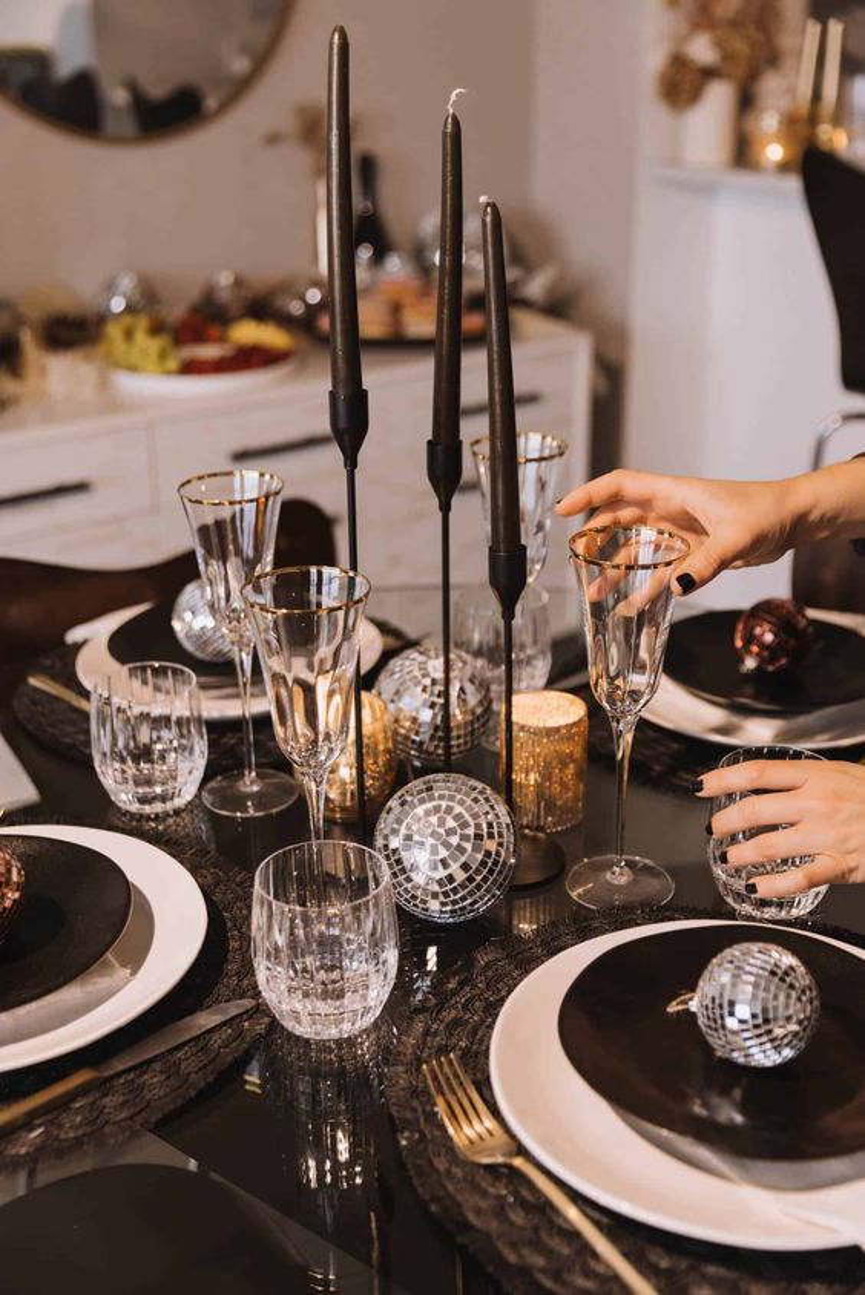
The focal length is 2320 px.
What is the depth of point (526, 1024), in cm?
134.6
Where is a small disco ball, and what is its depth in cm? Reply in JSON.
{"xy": [447, 846], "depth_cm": 147.1}
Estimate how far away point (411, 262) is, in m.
3.626
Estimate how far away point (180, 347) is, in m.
3.258
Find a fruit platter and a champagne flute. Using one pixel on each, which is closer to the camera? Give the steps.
Fruit platter: at (194, 354), depth ≈ 323.0 cm
Champagne flute: at (624, 679), depth ≈ 149.6 cm
Compare the depths: 149.6 < 323.0
Closer: champagne flute
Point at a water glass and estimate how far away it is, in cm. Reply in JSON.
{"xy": [324, 937], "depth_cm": 133.6}
